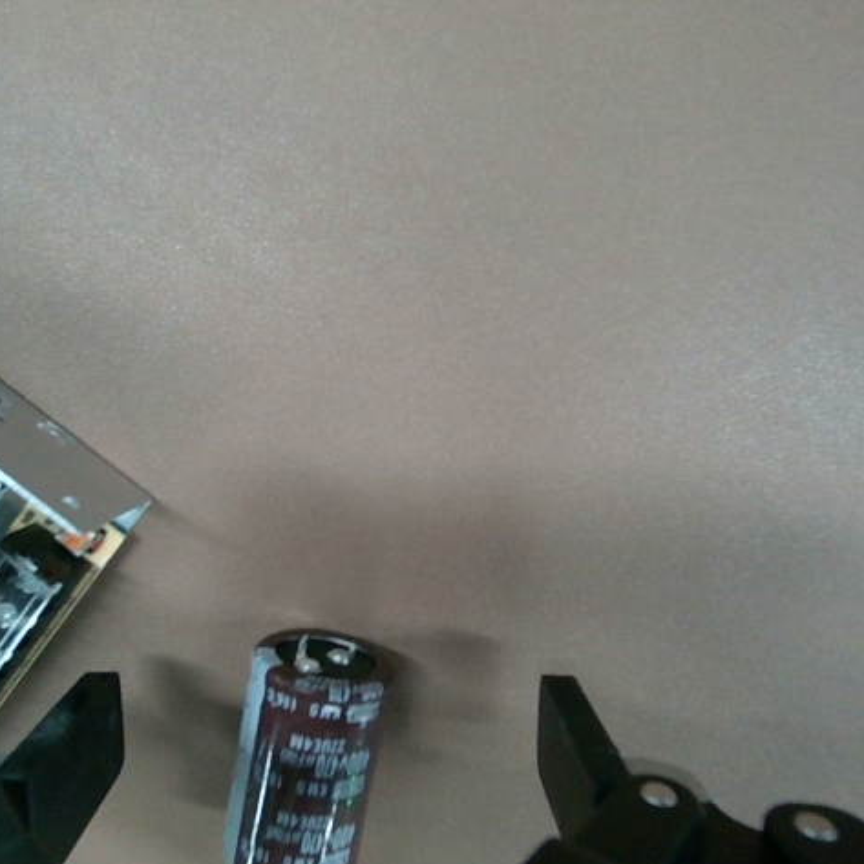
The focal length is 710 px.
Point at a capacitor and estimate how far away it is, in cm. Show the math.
Position in the image: (309, 735)
Edges: (240, 746), (373, 768)
Size in pixels = sqrt((373 - 240)**2 + (768 - 746)**2) = 135 px
Physical size ~ 2.8 cm
Distance = focal length * physical size / size in pixels = 710 * 2.8 / 135 = 14.7 cm
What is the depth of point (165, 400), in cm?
15.9
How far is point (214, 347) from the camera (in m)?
0.16
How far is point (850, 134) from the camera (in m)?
0.15
